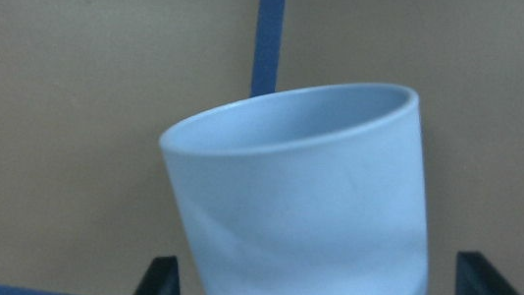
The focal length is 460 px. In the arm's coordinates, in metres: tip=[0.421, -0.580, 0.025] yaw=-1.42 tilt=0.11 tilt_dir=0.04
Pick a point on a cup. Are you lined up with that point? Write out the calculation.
Cup: at (299, 187)
Where the gripper would land: (314, 264)
Error right in the picture ~ -0.006 m
Error up in the picture ~ 0.031 m
Picture right, in the arm's axes = (cos(yaw), sin(yaw)) = (cos(-1.42), sin(-1.42)) = (0.150, -0.989)
Picture up, in the arm's axes = (-sin(yaw), cos(yaw)) = (0.989, 0.150)
Move = error right * picture right + error up * picture up = -0.006 * (0.150, -0.989) + 0.031 * (0.989, 0.150) = (0.030, 0.011) m
Goal = tip + move = (0.421, -0.580) + (0.030, 0.011) = (0.451, -0.569) m
Length of the move = sqrt(0.030**2 + 0.011**2) = 0.032 m
Lined up (within 0.02 m)? 0.032 >= 0.02, so no
